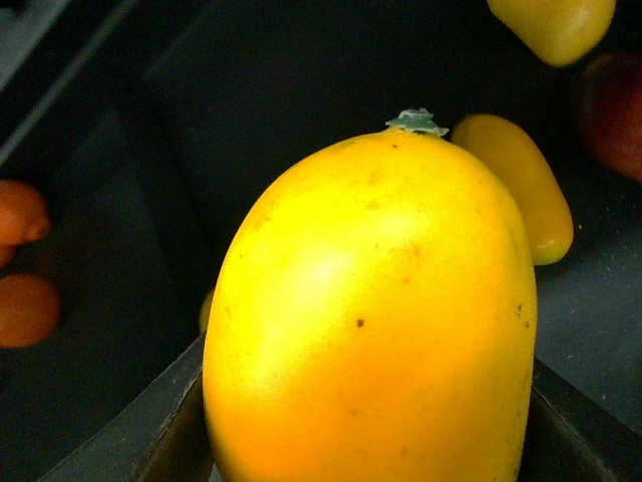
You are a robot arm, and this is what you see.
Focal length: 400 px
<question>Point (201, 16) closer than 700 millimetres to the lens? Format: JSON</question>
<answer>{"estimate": true}</answer>
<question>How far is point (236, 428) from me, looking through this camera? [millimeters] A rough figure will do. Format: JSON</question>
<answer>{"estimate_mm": 65}</answer>
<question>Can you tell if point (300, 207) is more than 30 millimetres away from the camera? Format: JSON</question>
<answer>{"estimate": true}</answer>
